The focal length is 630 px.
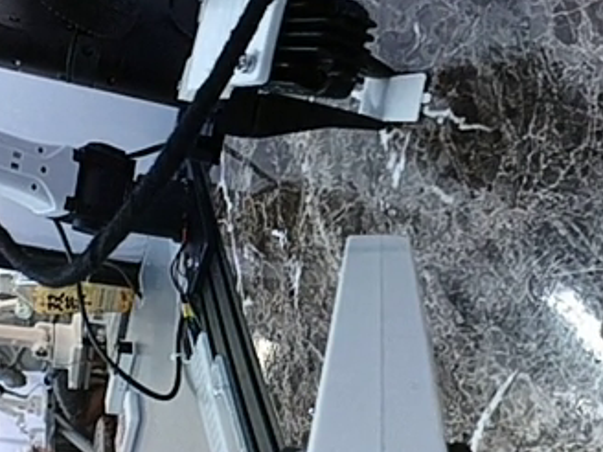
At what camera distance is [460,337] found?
24.4cm

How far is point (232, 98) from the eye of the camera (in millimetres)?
264

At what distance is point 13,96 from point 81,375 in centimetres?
90.4

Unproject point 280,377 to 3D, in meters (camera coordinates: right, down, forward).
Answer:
(-0.015, 0.100, 0.408)

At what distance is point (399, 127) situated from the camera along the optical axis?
0.307 meters

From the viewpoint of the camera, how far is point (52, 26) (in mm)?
232

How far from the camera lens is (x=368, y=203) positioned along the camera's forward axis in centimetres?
32.8

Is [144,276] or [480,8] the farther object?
[144,276]

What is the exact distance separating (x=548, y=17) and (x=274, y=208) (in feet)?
0.887

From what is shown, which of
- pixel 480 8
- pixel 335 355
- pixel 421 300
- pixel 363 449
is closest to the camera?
pixel 363 449

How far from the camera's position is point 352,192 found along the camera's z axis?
346mm

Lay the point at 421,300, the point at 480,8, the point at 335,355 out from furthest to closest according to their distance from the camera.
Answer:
the point at 480,8 > the point at 421,300 > the point at 335,355

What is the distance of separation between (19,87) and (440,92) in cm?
64.5

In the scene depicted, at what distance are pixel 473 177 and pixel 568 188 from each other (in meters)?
0.055

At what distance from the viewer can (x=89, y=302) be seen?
37.99 inches

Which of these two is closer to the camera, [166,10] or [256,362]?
[166,10]

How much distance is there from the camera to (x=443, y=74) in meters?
0.278

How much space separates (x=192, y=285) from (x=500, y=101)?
43.7cm

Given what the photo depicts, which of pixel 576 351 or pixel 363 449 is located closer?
pixel 363 449

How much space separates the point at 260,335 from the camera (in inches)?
17.70

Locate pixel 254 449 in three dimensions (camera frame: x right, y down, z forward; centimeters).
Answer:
(-3.6, 16.1, 43.7)

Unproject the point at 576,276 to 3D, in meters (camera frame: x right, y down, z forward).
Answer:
(0.089, 0.018, 0.192)

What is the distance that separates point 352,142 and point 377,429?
280mm
